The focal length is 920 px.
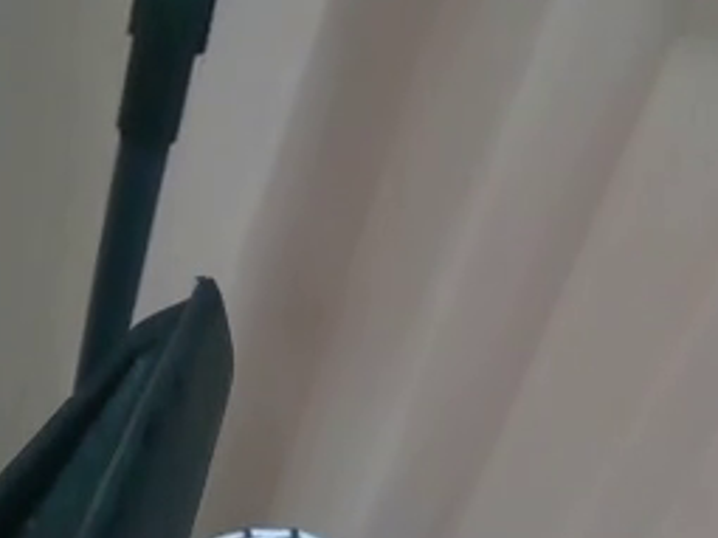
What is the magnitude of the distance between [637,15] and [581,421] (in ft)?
1.145

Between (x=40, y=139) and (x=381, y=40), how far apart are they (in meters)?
0.251

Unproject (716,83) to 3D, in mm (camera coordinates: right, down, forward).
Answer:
(247, -130, 621)

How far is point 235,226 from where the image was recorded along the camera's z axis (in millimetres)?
707

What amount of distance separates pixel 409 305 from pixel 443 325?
0.033 meters

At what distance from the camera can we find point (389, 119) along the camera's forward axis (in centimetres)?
65.3

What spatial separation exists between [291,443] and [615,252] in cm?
32.6

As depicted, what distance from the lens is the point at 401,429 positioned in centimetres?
79.7

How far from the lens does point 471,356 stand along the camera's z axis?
29.66 inches

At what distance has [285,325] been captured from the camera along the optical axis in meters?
0.750

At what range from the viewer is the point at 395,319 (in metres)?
0.739

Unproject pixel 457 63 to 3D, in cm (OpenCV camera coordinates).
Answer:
(6.8, -13.7, 63.0)

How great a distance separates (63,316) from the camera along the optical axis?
2.514ft

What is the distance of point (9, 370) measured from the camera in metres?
0.803

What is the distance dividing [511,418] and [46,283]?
15.32 inches

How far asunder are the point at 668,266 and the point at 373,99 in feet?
0.854

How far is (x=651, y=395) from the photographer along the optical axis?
76.1cm

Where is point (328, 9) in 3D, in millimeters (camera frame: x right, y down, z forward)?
(-17, -165, 619)
